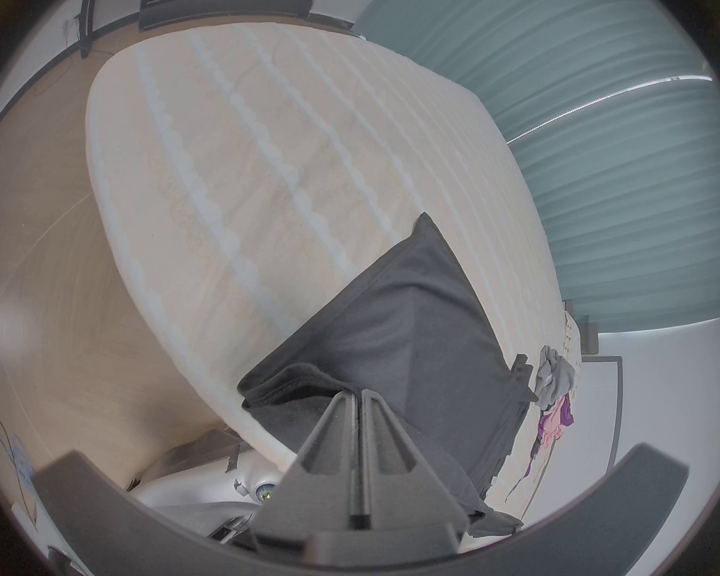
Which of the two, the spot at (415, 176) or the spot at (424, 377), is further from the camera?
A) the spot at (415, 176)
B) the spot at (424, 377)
A) the spot at (415, 176)
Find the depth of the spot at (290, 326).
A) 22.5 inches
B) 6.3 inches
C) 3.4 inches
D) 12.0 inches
B) 6.3 inches
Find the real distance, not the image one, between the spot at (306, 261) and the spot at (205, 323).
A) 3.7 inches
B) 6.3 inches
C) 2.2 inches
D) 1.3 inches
A) 3.7 inches
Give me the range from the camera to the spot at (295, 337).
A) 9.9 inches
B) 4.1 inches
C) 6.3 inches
C) 6.3 inches
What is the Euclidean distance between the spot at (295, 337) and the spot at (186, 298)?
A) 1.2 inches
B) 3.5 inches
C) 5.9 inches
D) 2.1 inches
B) 3.5 inches
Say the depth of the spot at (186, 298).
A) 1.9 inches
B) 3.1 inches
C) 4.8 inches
C) 4.8 inches
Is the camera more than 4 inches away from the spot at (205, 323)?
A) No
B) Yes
B) Yes
